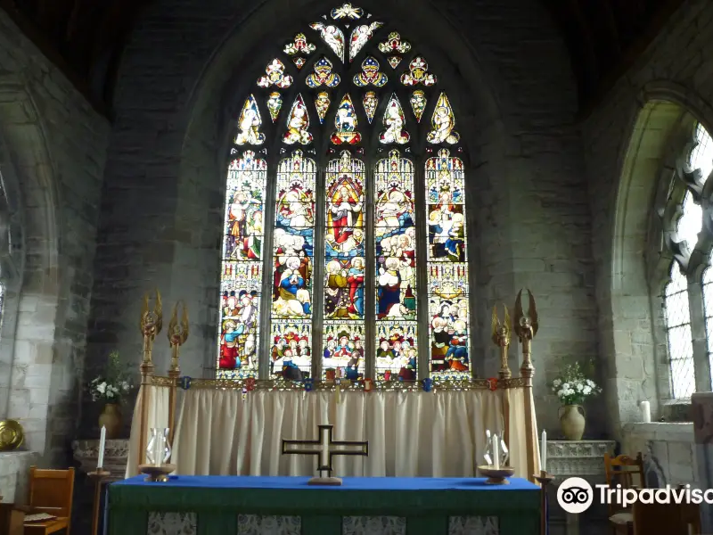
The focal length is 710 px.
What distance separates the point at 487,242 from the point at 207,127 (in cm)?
392

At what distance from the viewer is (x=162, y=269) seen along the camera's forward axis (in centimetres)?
842

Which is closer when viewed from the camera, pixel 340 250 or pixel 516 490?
pixel 516 490

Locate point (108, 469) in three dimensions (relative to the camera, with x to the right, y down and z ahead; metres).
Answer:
(-2.56, 2.08, 7.36)

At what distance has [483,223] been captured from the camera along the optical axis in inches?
353

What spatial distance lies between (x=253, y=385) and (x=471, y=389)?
6.74ft

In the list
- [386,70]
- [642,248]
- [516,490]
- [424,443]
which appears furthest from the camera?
[386,70]

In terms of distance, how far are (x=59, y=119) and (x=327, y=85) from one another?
3.63 metres

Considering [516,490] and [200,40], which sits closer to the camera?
[516,490]

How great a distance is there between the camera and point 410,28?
9.77 meters

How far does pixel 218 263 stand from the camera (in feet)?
29.7

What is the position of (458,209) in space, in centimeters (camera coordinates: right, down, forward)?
(133, -75, 929)

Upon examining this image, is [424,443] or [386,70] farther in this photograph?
[386,70]

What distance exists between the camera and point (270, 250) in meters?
9.19

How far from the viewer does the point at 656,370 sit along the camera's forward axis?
764 cm

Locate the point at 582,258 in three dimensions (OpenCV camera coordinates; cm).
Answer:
(265, -11, 838)

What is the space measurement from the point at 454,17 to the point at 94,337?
597cm

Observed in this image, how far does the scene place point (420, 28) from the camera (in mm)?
9680

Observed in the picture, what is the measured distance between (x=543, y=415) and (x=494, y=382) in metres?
1.62

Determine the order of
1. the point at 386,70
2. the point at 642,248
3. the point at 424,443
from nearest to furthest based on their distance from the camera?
the point at 424,443
the point at 642,248
the point at 386,70

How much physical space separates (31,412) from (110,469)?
99 centimetres

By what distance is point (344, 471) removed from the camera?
6.55 meters

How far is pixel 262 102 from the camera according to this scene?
9.77m
